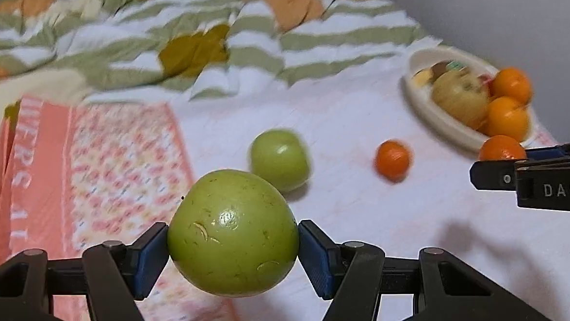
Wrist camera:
- Horizontal direction for moving the orange flowered cloth at x=76, y=177 to the green apple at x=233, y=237? (left/right)
Answer in JSON.
- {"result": "right"}
- The cream plate at x=443, y=123 doesn't move. Which way, right or left, does the orange flowered cloth at x=76, y=177 need to travel in the image to reach it? Answer in JSON.
- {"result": "right"}
- To put the orange flowered cloth at x=76, y=177 at the cream plate at x=443, y=123, which way in the frame must it move? Answer with up or down. Answer in JSON.
- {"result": "up"}
- The cream plate at x=443, y=123 is staying where it is; to get the green apple there, must it go farther from the camera or closer to it? Answer in JSON.
- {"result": "farther"}
